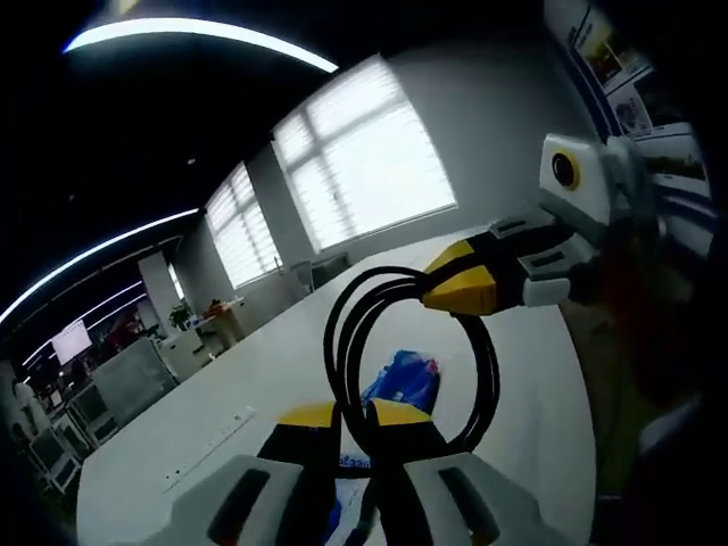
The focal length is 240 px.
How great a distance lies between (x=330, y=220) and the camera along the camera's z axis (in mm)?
2620

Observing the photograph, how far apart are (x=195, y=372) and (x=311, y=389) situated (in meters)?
2.916

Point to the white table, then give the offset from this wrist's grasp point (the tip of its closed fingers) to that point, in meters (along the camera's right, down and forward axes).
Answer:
(535,375), offset (0.244, 0.068, 0.125)

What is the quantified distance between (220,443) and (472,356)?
1.646ft

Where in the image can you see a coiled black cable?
(341,341)

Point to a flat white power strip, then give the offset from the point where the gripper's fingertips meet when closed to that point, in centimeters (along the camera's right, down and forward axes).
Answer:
(212,448), offset (-28.7, 26.4, 20.8)

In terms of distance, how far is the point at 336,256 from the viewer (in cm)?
263.8

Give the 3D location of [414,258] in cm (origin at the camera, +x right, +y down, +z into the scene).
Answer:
(29.0, -16.0, 122.4)

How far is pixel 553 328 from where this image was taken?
30.7 centimetres

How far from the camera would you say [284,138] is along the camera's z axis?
2.452m

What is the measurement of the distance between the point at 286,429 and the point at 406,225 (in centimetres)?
224.6

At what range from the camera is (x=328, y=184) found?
2445 millimetres

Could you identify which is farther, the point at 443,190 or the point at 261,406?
the point at 443,190

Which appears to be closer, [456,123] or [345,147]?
[456,123]

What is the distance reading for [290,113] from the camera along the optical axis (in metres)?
2.255

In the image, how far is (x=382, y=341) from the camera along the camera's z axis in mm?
539

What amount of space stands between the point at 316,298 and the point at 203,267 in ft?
16.090

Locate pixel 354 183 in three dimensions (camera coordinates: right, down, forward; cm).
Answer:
(-4.5, -107.6, 228.7)

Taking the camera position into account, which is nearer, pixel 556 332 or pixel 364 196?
pixel 556 332

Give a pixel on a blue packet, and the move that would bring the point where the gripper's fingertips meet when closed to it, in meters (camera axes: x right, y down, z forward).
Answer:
[405, 380], offset (0.070, 0.082, 0.204)

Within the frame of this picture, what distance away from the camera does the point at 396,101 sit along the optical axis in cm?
170.5
